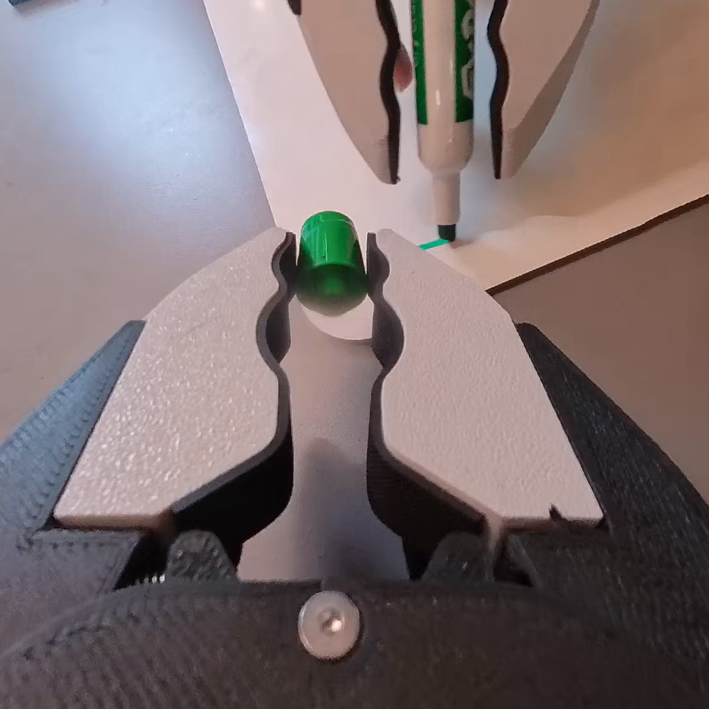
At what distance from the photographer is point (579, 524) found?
0.226ft

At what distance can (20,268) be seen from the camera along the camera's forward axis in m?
0.22

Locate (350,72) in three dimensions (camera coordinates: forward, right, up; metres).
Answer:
(0.133, -0.001, 0.079)

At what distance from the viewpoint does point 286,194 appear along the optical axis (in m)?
0.20

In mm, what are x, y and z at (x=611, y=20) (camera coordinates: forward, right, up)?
(186, 100, 130)

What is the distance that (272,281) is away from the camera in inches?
4.06

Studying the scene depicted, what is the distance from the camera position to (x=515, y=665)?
0.05 m

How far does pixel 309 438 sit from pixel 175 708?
0.11 meters

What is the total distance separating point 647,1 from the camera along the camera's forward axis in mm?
185

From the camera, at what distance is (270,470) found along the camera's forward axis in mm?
74

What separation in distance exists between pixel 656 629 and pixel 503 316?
0.169 feet

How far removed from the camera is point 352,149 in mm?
195

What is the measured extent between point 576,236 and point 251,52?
179 mm

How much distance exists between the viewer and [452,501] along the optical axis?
0.07 metres

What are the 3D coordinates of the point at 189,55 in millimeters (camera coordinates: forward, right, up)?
(244, -87, 157)
